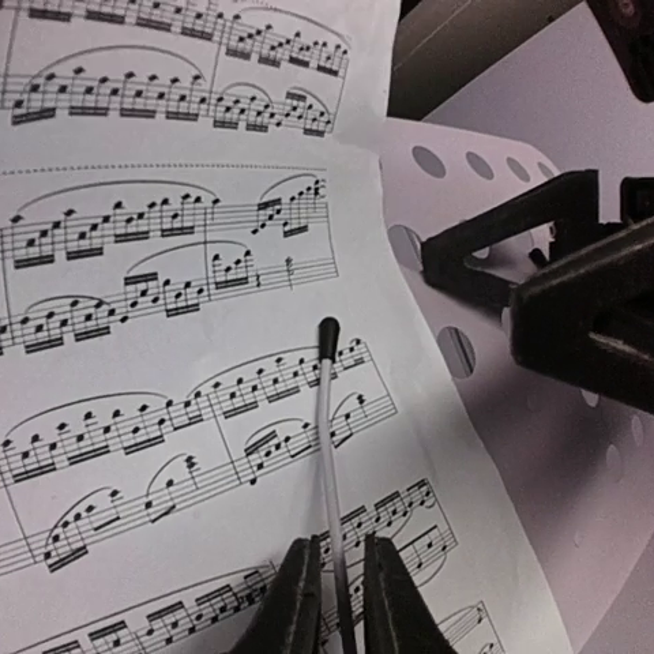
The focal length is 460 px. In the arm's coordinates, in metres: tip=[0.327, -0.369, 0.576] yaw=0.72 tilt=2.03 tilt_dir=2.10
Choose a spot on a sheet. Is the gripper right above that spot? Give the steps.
Sheet: pixel (146, 180)
Going straight down, the gripper lands at: (342, 555)
Offset right in the image ≈ -0.016 m
Offset up in the image ≈ 0.012 m
Image right, in the arm's axes = (cos(yaw), sin(yaw)) = (cos(0.72), sin(0.72)) = (0.752, 0.659)
Image up, in the arm's axes = (-sin(yaw), cos(yaw)) = (-0.659, 0.752)
Move = offset right × image right + offset up × image up = -0.016 × (0.752, 0.659) + 0.012 × (-0.659, 0.752) = (-0.020, -0.002) m
Target = tip + move = (0.327, -0.369) + (-0.020, -0.002) = (0.307, -0.371) m
Length of the move = √((-0.020)² + (-0.002)²) = 0.02010 m
Lined up (within 0.02 m)? 0.02010 ≥ 0.02, so no
